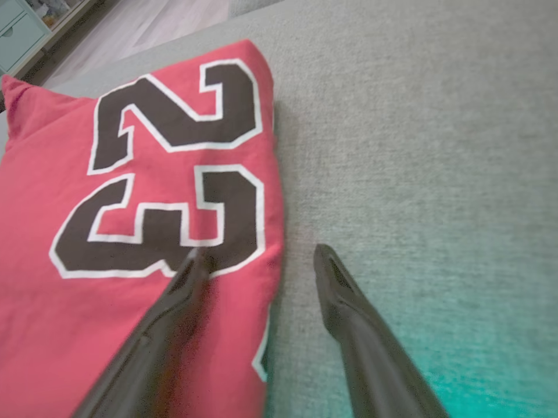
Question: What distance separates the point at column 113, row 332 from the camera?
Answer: 8.9 centimeters

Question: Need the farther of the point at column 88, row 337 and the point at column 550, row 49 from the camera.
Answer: the point at column 550, row 49

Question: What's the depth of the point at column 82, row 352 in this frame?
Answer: 8.7 centimeters

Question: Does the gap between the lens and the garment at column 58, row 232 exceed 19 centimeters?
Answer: no

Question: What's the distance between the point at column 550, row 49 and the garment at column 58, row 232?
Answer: 20.9 centimeters

